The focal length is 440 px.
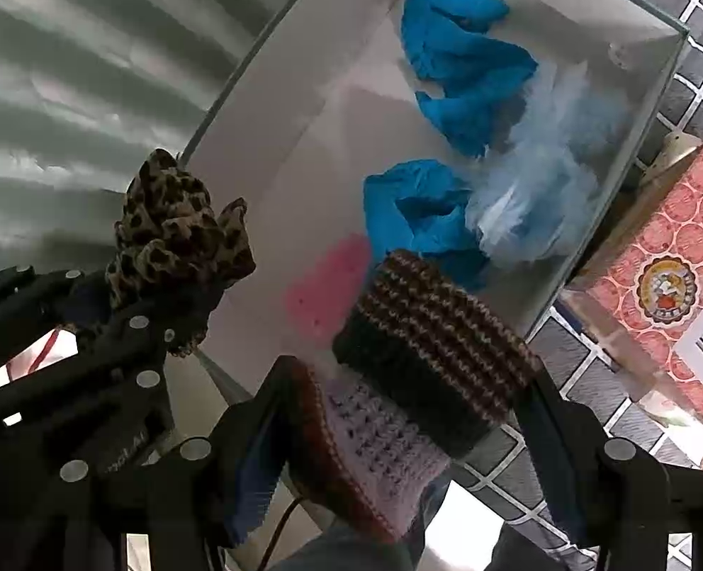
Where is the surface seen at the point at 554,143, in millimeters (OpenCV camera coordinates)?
(103, -72, 197)

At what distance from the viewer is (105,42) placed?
1.826 feet

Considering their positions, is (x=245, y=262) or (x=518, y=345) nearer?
(x=518, y=345)

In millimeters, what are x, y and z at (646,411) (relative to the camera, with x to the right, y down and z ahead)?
(152, 71, 185)

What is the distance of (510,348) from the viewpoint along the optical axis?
91 millimetres

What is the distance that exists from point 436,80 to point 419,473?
249 millimetres

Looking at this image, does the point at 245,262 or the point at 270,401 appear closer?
the point at 270,401

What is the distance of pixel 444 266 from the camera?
0.230 m

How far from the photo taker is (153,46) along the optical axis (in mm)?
637

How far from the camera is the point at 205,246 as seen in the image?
5.76 inches

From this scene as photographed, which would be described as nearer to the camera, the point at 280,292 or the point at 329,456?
the point at 329,456

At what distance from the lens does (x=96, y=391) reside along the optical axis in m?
0.105

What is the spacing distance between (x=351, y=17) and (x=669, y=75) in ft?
0.667

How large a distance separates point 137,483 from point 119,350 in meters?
0.052

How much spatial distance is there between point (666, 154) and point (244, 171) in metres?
0.262

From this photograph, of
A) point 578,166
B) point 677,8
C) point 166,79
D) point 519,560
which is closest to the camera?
point 578,166

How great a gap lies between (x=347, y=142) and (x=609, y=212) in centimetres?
18.5

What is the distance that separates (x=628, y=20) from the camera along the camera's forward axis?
0.536 feet

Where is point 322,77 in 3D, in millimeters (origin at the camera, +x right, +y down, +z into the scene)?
(-23, -142, 276)

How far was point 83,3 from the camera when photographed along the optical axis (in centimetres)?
46.9

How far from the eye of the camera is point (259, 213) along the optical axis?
312 mm

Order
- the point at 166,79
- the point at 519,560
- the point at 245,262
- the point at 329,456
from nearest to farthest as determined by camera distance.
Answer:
the point at 329,456, the point at 245,262, the point at 519,560, the point at 166,79

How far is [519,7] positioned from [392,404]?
260 millimetres
